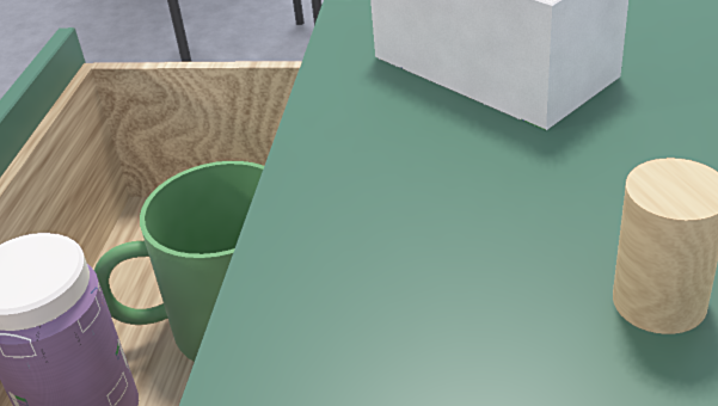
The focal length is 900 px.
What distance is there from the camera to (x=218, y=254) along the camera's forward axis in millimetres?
486

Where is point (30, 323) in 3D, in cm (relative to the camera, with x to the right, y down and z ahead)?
(-15.9, 5.8, 43.4)

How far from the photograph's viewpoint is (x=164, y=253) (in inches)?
19.42

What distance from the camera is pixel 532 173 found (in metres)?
0.416

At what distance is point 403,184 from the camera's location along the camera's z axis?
0.417m

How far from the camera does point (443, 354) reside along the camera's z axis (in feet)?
1.100

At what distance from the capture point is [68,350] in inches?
17.75

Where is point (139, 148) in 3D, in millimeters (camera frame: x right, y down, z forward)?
(-161, -40, 655)

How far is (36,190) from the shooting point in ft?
1.796

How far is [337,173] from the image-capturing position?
0.428 metres

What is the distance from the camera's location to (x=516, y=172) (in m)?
0.417
